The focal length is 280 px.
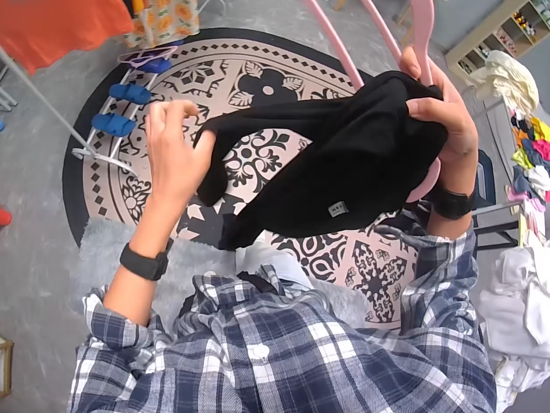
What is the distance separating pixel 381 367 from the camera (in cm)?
18.5

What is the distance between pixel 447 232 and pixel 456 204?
0.04 m

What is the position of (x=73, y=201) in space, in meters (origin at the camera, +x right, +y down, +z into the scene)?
(-1.012, -0.047, 1.128)

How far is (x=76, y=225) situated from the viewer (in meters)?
1.10

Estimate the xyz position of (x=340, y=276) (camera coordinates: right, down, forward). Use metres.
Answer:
(0.351, 0.355, 1.375)

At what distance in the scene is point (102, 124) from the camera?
43.30 inches

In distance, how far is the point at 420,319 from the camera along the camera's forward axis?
254 millimetres

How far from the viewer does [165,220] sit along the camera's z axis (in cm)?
28.2

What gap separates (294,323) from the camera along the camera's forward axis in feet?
0.74

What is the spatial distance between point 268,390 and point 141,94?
136.3 centimetres

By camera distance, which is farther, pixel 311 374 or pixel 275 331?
pixel 275 331

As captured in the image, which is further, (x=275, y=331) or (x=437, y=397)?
(x=275, y=331)

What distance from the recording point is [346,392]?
0.528 ft

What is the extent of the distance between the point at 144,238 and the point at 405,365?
11.59 inches

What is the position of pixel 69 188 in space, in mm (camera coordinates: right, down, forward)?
(-1069, -123, 1148)

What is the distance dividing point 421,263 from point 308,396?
236 millimetres

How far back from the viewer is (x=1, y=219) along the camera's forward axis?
93.3 cm

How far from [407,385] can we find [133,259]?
304mm

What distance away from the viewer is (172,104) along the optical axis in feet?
0.88

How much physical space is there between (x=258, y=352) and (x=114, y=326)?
0.17 metres
